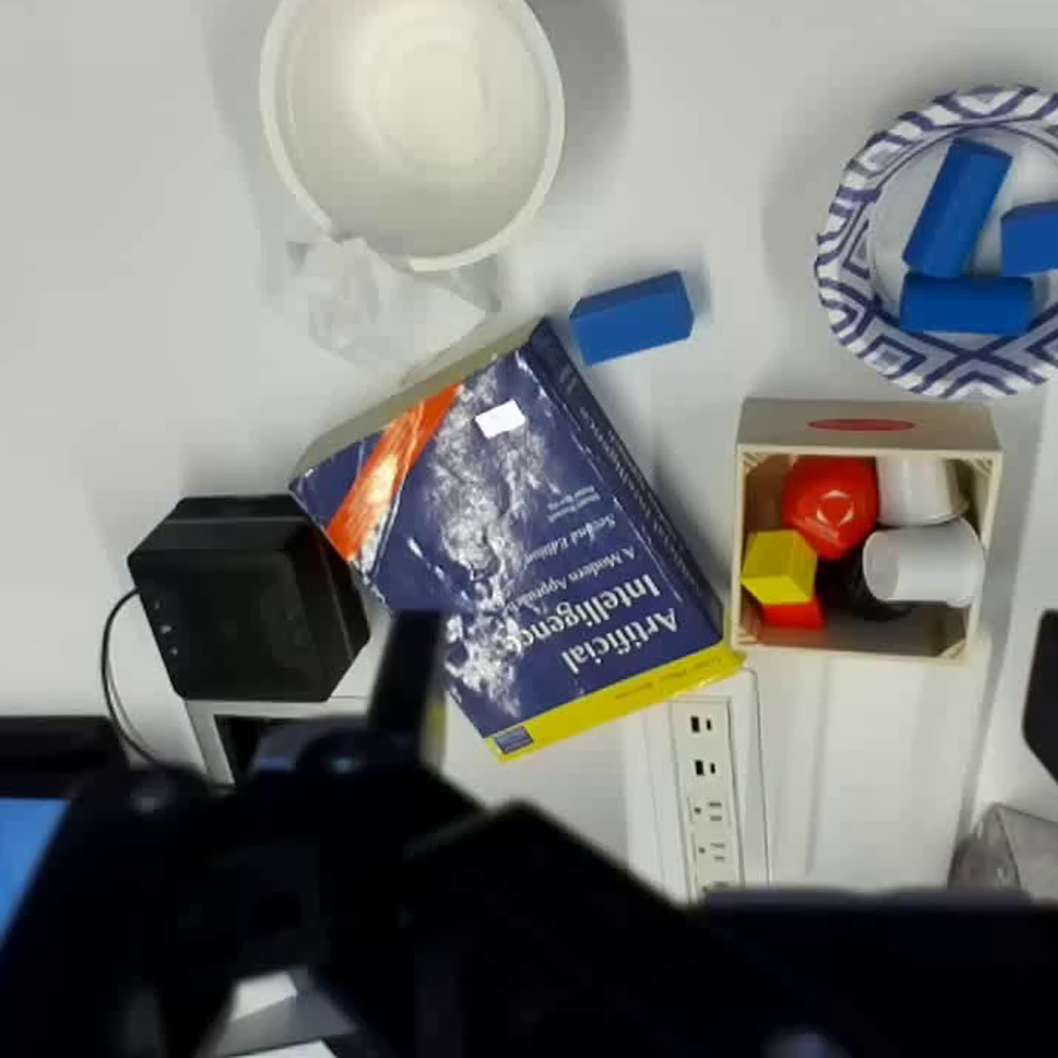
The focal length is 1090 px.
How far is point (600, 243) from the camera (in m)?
0.601
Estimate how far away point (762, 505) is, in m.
0.643
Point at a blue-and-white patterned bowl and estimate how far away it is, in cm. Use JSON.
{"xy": [848, 274], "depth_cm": 55.8}
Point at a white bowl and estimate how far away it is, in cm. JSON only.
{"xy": [415, 111], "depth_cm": 57.5}
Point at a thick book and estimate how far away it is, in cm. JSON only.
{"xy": [521, 542], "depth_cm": 63.8}
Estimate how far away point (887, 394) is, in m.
0.610
